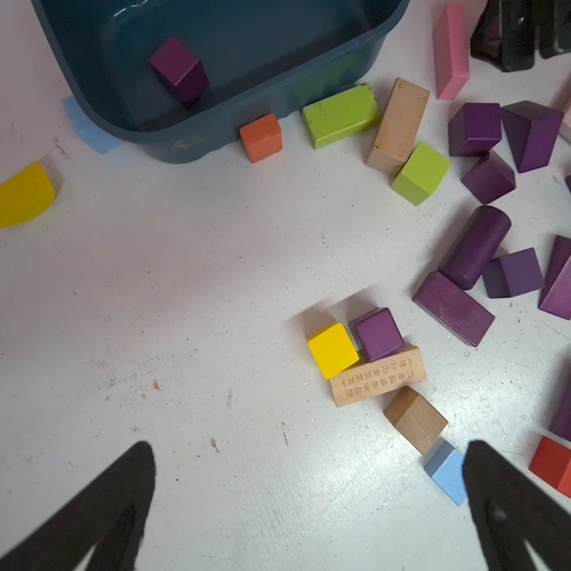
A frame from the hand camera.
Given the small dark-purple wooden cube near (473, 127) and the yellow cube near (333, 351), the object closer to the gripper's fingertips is the yellow cube.
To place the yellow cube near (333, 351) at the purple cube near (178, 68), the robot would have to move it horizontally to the left in the image.
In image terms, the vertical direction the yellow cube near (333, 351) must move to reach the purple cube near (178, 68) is up.
